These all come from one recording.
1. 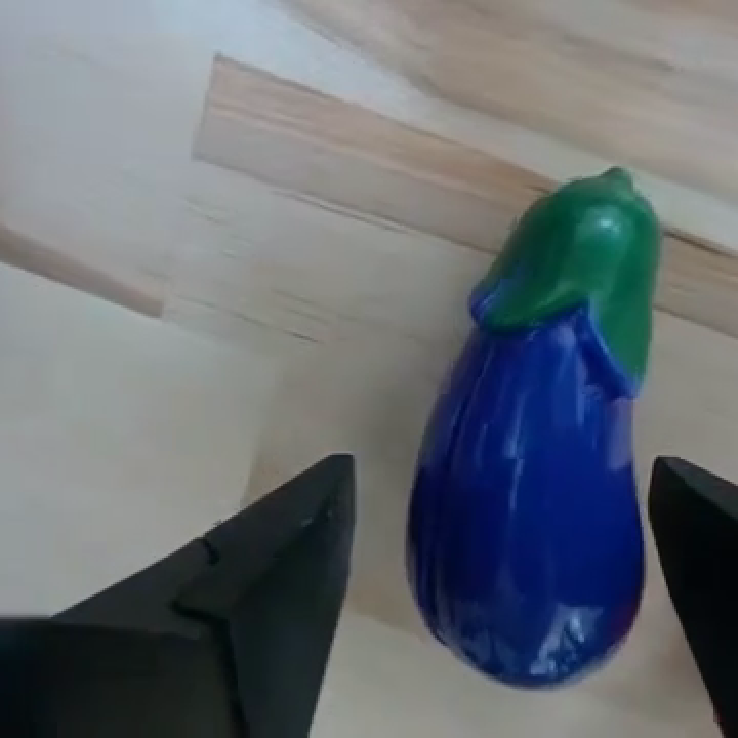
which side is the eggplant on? right
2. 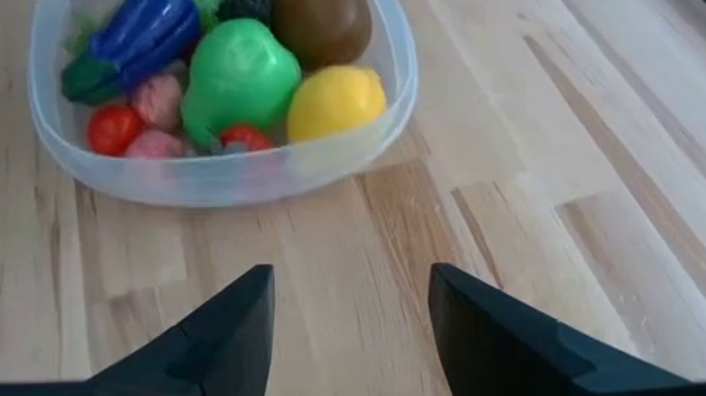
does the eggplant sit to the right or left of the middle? left
